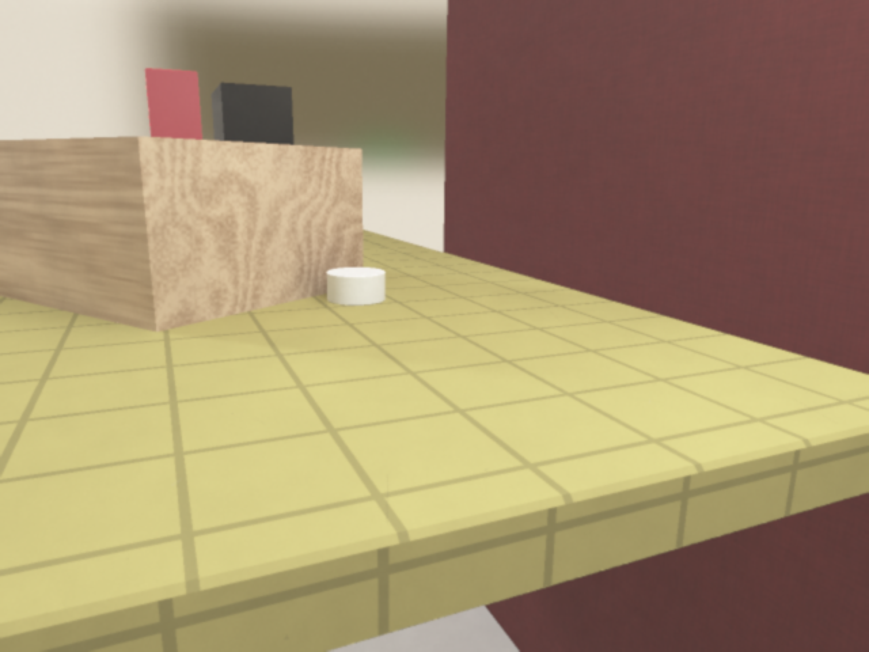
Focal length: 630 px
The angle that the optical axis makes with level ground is 14 deg.
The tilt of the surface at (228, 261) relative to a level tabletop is 90 deg.
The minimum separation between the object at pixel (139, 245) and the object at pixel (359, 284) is 1.3 centimeters.
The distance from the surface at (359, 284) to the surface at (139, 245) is 14.1 centimeters.
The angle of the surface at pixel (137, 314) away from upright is 0 deg.
